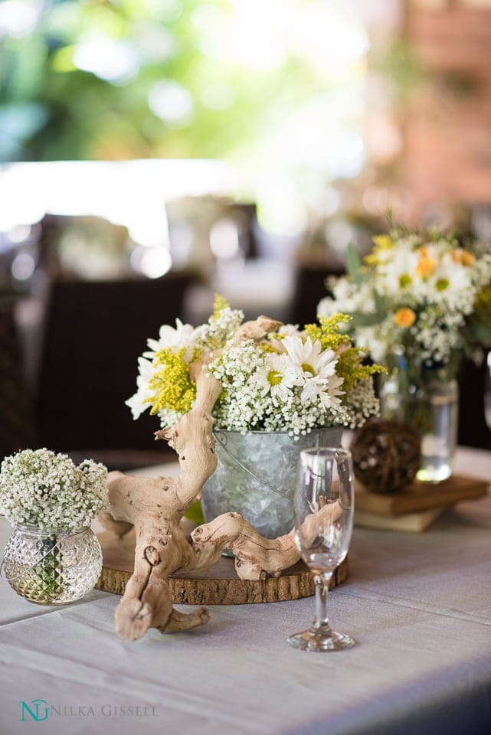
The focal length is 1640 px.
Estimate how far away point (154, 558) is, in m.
1.660
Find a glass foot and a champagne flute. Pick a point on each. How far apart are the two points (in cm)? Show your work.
Glass foot: at (321, 640), depth ≈ 162.5 cm
Champagne flute: at (323, 533), depth ≈ 157.8 cm
Offset in the image plane ≈ 11.1 cm
Depth offset = 162.5 - 157.8 = 4.7 cm
Distance = sqrt(offset in the image plane^2 + depth offset^2) = sqrt(11.1^2 + 4.7^2) = 12.1 cm
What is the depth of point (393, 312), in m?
2.198
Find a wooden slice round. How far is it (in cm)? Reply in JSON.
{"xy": [211, 578], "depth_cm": 178.1}
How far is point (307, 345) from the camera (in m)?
1.804
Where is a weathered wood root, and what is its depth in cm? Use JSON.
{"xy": [167, 516], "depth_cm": 174.0}
